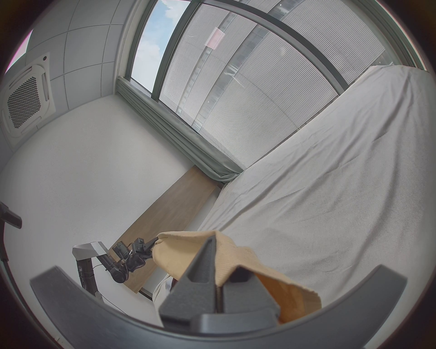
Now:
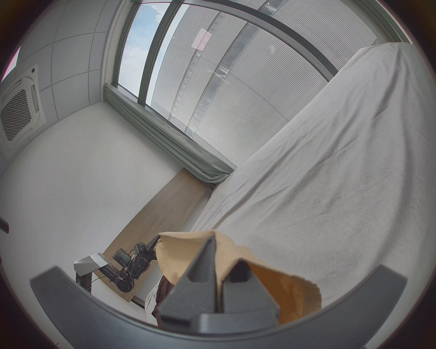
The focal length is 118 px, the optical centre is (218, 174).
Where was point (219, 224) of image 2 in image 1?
[234, 219]
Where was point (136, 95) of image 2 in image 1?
[149, 90]
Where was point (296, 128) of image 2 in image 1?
[307, 138]
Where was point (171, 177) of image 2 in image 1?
[182, 174]
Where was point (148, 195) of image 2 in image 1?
[160, 190]
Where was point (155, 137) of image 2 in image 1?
[167, 133]
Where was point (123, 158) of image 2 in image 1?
[135, 152]
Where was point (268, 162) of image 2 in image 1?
[280, 167]
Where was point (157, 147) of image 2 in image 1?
[168, 143]
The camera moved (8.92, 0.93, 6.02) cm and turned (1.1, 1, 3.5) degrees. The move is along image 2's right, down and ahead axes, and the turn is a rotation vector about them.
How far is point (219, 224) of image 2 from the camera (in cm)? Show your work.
In image 1: (234, 219)
Lens distortion: small
Corrected for the turn = (234, 219) rotated by (-1.1, -1, -3.5) degrees = (235, 220)
Disparity in x = 235 - 219 = 16 px
Pixels from centre = 235 - 218 = 17 px
Depth = (focal length · move right - pixels from centre · move ahead) / disparity = (118 · 8.92 - 17 · 6.02) / 16 = (1052.56 - 102.34) / 16 = 950.22 / 16 = 59.4 cm
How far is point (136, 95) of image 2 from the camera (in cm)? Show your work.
In image 1: (149, 90)
Lens distortion: too large to triangulate
Depth ≈ 135.7 cm
